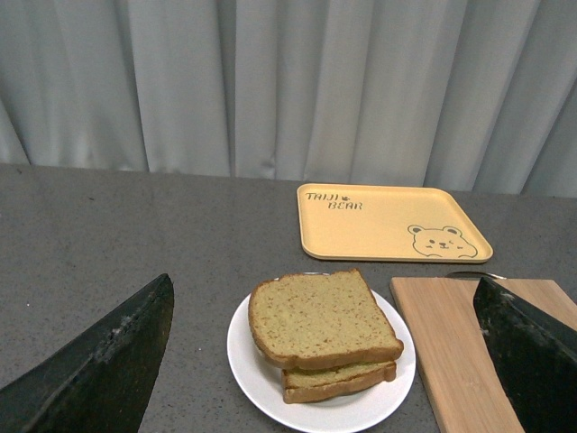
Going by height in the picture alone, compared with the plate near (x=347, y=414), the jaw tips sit higher.
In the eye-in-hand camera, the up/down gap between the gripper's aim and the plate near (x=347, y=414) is 244 mm down.
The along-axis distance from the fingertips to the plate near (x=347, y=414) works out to 113 mm.
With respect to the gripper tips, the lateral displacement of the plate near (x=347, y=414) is 43 mm right.
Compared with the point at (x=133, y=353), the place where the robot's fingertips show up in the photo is higher.
